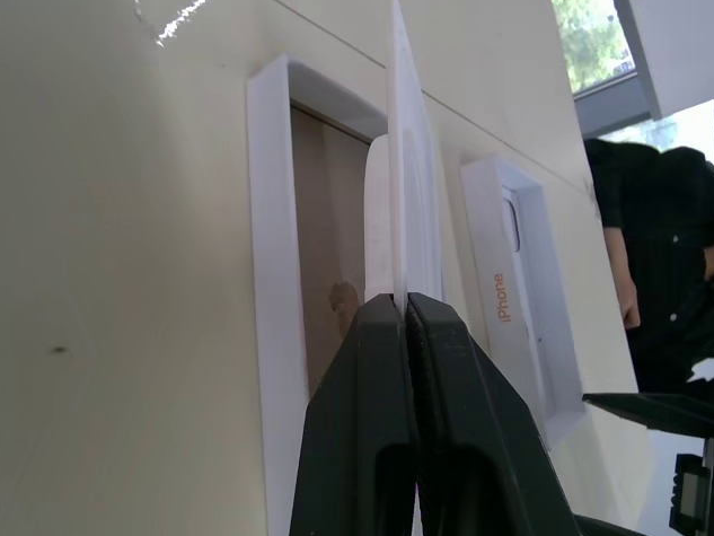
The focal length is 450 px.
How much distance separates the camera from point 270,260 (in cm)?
14.0

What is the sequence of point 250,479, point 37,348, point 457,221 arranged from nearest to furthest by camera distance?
1. point 37,348
2. point 250,479
3. point 457,221

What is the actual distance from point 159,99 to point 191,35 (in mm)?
29

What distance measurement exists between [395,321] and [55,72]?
10.3 cm

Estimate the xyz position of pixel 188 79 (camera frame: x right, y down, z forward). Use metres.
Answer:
(-0.052, -0.059, 0.138)

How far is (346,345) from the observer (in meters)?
0.075

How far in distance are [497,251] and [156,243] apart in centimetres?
22.2

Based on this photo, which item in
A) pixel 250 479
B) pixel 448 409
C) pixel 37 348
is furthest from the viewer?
pixel 250 479

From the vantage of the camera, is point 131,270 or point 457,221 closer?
point 131,270

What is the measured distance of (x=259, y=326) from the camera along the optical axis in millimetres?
140

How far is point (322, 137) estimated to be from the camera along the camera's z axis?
18.2 centimetres

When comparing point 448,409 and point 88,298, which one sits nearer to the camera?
point 448,409

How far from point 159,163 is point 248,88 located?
4.9 centimetres

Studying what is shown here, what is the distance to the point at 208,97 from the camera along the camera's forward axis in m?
0.142

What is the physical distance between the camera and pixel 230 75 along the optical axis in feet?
0.496

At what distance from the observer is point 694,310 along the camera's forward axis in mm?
964

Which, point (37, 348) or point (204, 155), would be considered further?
point (204, 155)

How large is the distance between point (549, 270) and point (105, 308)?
1.083 ft

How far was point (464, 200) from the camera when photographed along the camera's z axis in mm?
295

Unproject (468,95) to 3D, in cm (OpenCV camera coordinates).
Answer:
(8.3, -12.9, 33.0)

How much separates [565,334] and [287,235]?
288 millimetres

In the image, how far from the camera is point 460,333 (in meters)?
0.075

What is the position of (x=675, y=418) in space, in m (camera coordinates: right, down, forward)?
(0.172, 0.081, 0.236)
